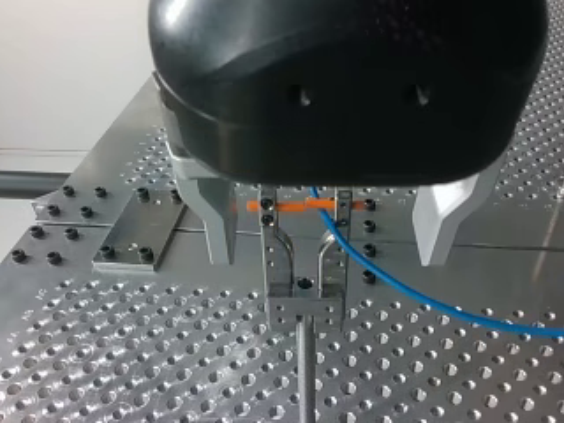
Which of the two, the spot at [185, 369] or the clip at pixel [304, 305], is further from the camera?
The spot at [185, 369].
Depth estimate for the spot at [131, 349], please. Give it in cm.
About 34.5cm.
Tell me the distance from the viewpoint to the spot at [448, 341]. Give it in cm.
About 34.0cm.
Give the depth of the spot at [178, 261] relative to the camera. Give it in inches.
About 16.2in.
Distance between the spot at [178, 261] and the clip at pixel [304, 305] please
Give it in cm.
About 22.1cm.
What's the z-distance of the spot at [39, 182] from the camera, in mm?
About 567mm.
